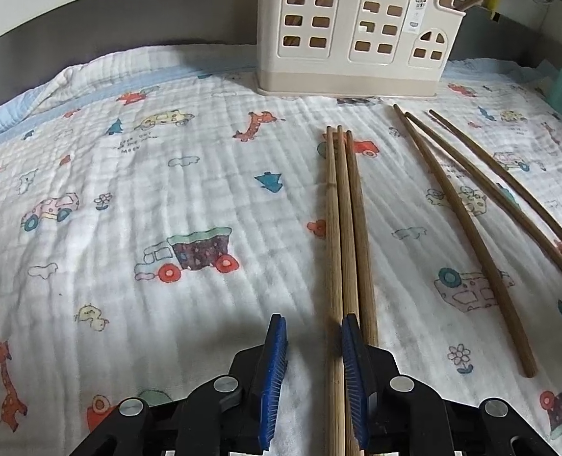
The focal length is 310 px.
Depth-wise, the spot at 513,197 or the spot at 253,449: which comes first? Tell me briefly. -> Looks like the spot at 253,449.
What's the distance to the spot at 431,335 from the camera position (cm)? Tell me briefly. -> Approximately 13.0 centimeters.
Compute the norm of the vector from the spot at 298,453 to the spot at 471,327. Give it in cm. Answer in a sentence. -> It comes to 10.3 centimeters.
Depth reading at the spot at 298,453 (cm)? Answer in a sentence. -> It's 9.8 centimeters away.
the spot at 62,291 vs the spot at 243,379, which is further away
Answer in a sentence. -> The farther one is the spot at 62,291.
